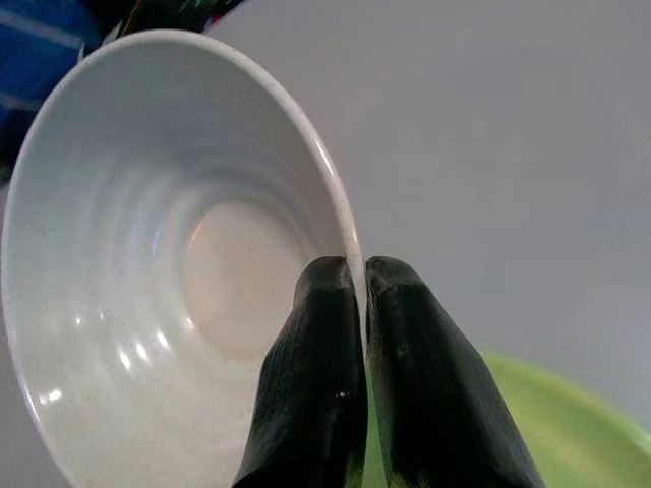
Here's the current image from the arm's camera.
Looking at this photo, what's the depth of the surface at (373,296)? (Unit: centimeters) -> 8.0
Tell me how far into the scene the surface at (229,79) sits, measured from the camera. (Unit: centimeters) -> 10.7
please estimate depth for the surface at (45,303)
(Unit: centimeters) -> 16.3
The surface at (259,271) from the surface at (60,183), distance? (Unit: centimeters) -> 7.9
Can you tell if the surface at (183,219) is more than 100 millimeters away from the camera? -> Yes
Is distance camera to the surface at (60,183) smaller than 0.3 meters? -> Yes
